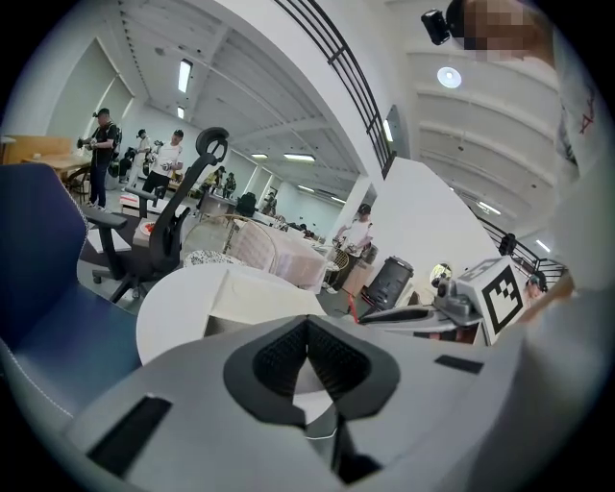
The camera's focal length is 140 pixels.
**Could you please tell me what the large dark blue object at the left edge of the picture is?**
A dark blue chair

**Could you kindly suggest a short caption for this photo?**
Gripper's-eye view of a busy workspace

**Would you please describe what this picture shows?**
A fisheye view over a gripper's black jaws shows a round white table, chairs and several people in a bright, spacious room with white walls and black railings.

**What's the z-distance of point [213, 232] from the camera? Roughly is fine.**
2.9 m, roughly.

